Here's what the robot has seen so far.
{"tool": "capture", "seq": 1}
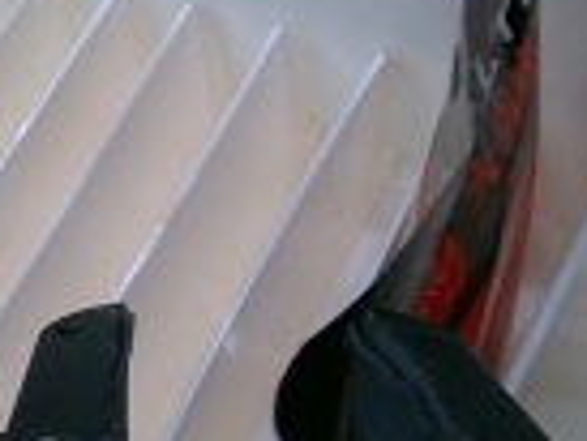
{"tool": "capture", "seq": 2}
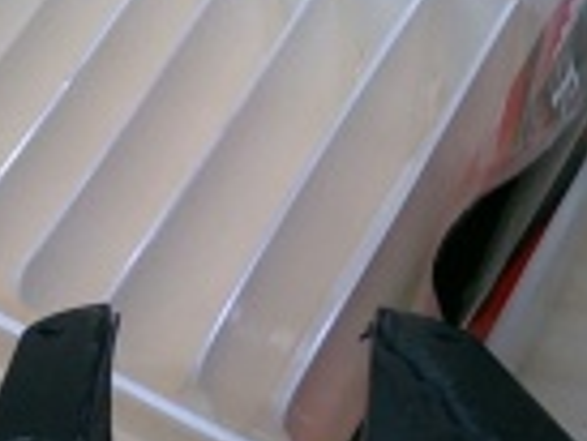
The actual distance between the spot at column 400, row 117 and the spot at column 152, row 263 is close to 8.1 cm.
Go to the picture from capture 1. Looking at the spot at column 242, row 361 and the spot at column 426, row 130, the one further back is the spot at column 426, row 130.
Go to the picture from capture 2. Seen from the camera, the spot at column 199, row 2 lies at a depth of 29.0 cm.
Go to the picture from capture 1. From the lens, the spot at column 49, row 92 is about 25.0 cm away.
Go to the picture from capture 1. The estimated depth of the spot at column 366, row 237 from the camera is 25.6 cm.
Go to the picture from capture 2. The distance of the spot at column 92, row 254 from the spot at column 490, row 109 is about 10.9 cm.
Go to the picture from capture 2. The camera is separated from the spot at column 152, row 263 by 23.0 cm.
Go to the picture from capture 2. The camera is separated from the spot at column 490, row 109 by 24.8 cm.
